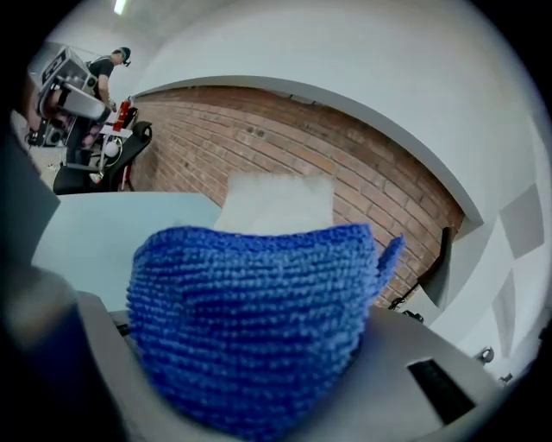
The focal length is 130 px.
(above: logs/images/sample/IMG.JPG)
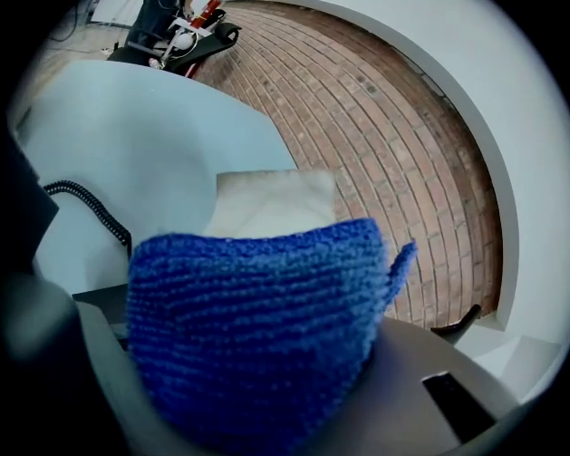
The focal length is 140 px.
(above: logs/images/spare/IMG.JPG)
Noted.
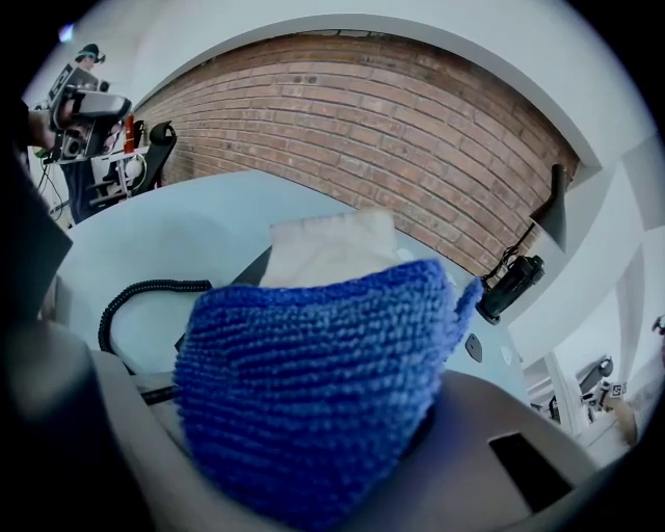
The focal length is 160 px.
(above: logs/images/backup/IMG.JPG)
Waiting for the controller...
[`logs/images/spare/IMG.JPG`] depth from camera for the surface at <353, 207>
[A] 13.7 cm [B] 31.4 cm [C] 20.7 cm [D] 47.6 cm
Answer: D
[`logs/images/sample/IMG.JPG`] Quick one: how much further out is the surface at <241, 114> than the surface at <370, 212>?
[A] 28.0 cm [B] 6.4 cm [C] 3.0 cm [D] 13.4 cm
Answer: D
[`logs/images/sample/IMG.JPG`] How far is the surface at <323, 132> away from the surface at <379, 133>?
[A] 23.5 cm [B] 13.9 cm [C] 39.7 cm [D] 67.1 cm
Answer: A
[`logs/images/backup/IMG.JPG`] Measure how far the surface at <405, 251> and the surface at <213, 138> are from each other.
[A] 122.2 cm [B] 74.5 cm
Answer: A
